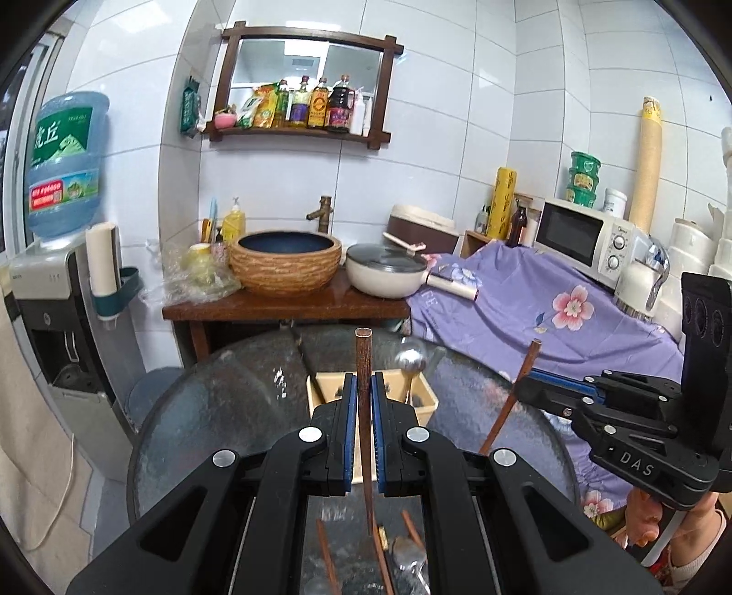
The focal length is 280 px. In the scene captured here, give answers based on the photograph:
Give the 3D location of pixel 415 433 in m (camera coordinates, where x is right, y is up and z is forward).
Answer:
(0.015, -0.038, 0.077)

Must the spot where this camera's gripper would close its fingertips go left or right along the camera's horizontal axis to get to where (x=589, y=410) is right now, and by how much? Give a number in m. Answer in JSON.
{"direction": "right", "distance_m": 0.116}

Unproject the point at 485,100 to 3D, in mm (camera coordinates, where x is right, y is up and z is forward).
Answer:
(613, 1060, 1046)

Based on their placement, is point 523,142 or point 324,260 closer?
point 324,260

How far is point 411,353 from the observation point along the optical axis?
355mm

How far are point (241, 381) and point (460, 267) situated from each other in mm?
792

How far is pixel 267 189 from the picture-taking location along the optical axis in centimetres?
103.5

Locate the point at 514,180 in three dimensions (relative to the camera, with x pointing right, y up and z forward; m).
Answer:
(0.698, 0.599, 1.091)

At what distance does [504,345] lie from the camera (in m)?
0.83

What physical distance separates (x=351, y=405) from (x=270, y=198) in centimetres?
114.4

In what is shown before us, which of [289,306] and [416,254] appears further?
[416,254]

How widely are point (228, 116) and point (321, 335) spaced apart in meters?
0.88

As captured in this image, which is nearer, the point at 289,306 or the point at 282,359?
the point at 282,359

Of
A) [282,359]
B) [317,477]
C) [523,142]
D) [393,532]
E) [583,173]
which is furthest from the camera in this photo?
[523,142]

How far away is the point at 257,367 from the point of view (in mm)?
546

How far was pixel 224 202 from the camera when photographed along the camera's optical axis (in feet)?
3.29

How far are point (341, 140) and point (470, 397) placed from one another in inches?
41.71

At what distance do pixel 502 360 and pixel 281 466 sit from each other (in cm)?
88.7

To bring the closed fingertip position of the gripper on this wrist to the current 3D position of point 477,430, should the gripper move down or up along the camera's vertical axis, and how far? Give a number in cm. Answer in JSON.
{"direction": "down", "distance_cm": 19.3}

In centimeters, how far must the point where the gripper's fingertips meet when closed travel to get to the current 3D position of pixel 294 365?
47.7

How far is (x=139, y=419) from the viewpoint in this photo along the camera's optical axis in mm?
582

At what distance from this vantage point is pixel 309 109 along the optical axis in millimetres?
859

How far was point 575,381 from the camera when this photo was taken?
0.13 m

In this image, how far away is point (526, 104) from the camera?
3.251 ft

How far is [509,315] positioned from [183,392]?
94.7cm

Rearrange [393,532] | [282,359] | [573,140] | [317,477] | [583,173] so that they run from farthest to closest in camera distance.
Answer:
[573,140] → [583,173] → [282,359] → [393,532] → [317,477]

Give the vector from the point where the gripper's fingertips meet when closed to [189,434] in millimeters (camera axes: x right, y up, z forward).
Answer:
(-287, -171, 227)
